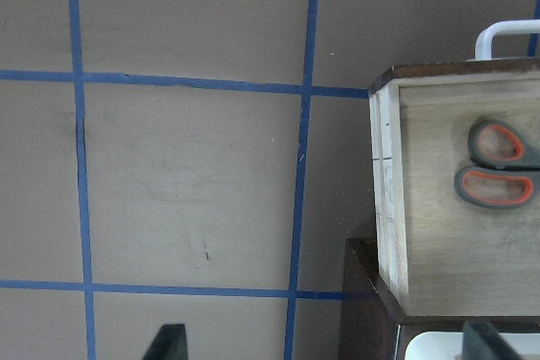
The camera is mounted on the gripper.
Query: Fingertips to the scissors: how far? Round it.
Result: approx. 13 inches
